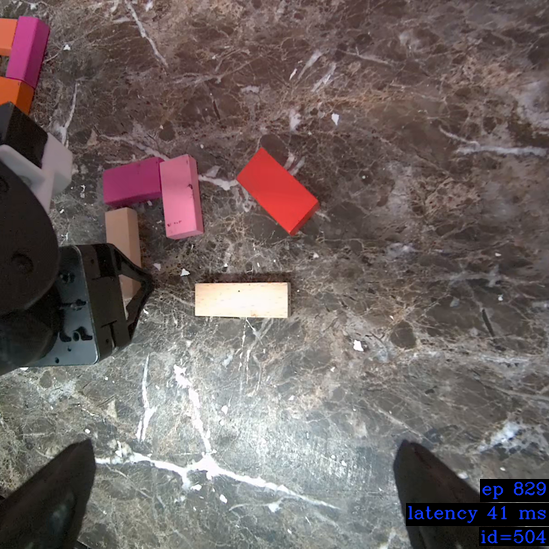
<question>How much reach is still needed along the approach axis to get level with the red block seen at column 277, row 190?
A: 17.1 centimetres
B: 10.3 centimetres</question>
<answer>A</answer>
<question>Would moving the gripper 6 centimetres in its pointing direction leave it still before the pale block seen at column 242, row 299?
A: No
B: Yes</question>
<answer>B</answer>
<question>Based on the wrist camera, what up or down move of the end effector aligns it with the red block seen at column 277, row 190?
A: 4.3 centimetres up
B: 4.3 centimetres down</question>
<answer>A</answer>
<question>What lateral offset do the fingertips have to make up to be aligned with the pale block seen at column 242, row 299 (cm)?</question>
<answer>0.1 centimetres left</answer>
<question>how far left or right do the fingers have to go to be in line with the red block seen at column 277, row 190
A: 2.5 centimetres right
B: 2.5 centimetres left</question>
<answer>A</answer>
